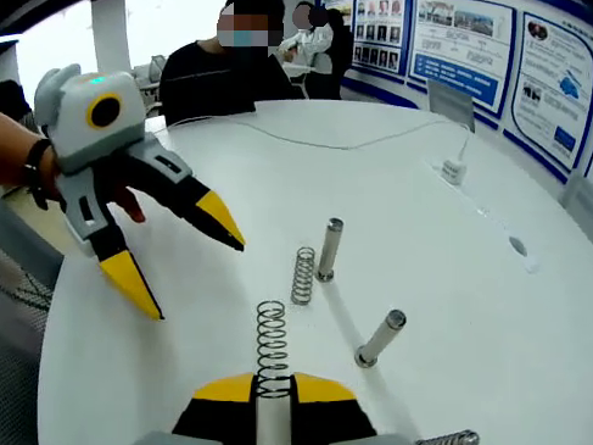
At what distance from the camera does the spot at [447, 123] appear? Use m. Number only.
0.815
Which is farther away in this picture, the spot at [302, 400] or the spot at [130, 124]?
spot at [130, 124]
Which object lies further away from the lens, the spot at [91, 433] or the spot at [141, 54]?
spot at [141, 54]
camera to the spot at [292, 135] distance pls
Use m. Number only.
0.471
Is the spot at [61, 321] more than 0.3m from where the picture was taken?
no
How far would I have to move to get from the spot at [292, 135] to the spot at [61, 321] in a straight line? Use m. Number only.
0.458
